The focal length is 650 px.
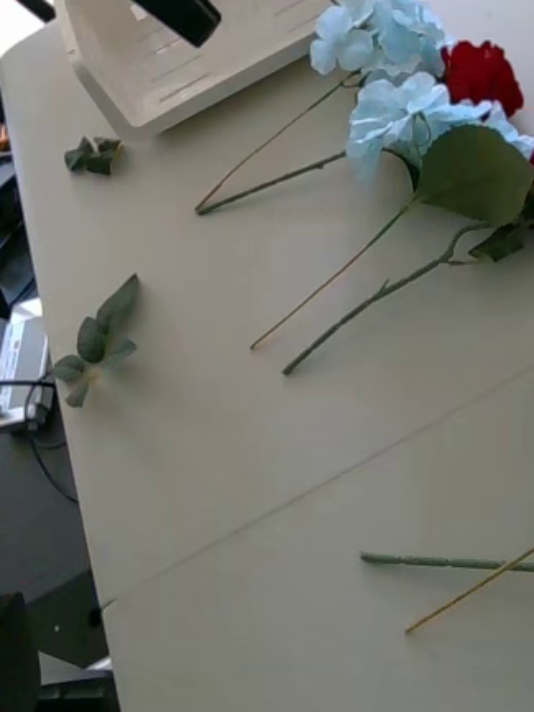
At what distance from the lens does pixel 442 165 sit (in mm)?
493

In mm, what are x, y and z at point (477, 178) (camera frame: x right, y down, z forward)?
(162, -137, 479)

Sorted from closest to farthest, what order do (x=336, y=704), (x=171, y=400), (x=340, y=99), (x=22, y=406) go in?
(x=336, y=704)
(x=171, y=400)
(x=340, y=99)
(x=22, y=406)

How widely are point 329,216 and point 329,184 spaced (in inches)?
1.56

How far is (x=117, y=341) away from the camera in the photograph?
0.629 m

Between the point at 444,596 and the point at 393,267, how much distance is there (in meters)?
0.266

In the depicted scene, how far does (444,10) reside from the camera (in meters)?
0.685

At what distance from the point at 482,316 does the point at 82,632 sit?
3.646 feet

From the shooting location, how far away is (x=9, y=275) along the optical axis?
183.6cm

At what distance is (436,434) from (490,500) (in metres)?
0.060

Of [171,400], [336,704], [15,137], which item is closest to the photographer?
[336,704]

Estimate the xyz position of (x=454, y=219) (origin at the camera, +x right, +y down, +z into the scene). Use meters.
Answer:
(0.166, -0.121, 0.555)

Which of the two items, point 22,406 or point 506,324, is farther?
point 22,406

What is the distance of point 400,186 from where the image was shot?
0.592 meters

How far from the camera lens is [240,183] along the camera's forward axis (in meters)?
0.669

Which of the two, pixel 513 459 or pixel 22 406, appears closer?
pixel 513 459

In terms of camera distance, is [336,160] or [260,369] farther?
[336,160]

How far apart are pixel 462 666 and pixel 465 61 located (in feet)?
1.527

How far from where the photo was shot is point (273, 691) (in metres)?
0.442

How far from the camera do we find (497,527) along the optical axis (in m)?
0.435

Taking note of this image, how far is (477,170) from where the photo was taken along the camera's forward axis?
47.4 centimetres

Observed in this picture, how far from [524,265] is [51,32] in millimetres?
837

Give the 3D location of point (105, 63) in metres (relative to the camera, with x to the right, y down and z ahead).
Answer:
(-0.197, -0.357, 0.768)
